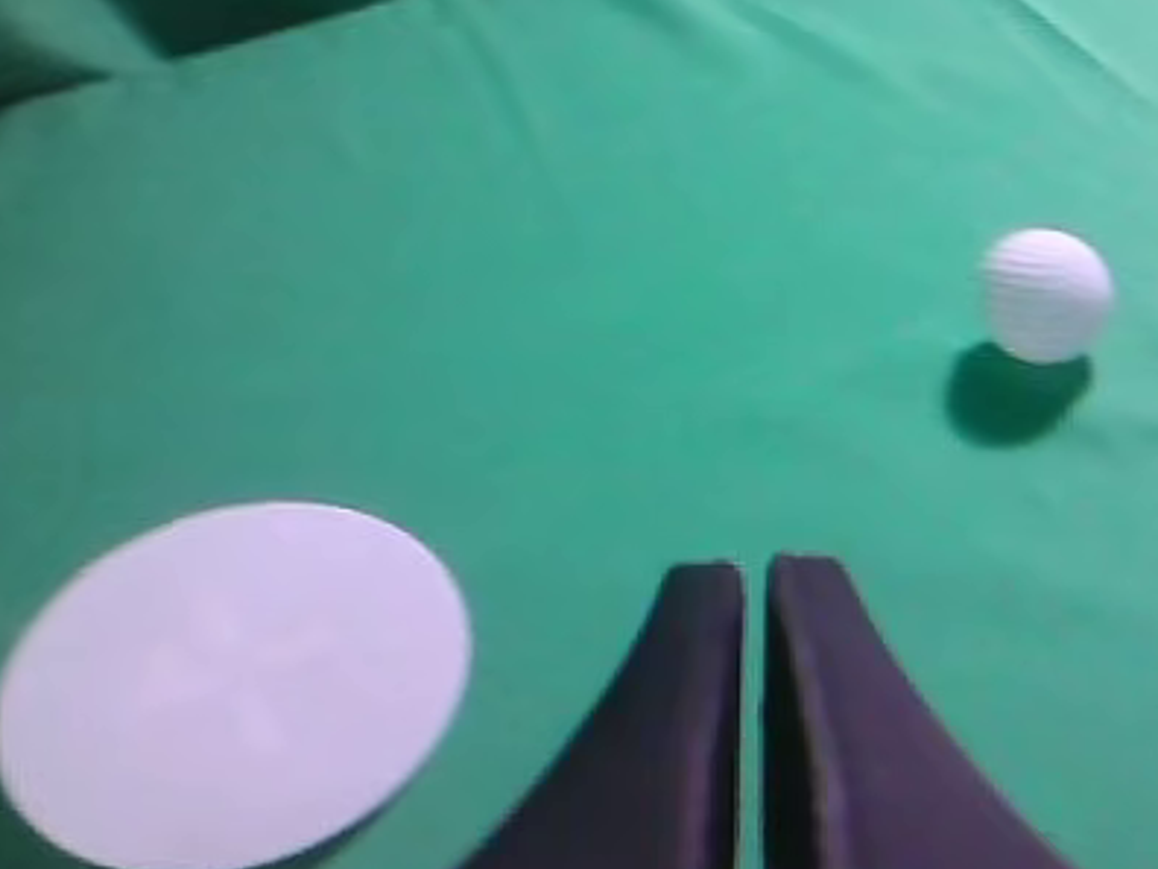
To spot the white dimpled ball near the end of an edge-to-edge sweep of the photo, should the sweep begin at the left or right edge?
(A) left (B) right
A

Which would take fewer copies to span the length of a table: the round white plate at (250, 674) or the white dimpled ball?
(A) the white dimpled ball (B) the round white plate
B

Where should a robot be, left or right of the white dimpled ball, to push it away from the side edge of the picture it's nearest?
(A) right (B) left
A

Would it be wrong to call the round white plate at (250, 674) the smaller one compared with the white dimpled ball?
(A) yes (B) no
A

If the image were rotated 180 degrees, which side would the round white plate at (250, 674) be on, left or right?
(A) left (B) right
B

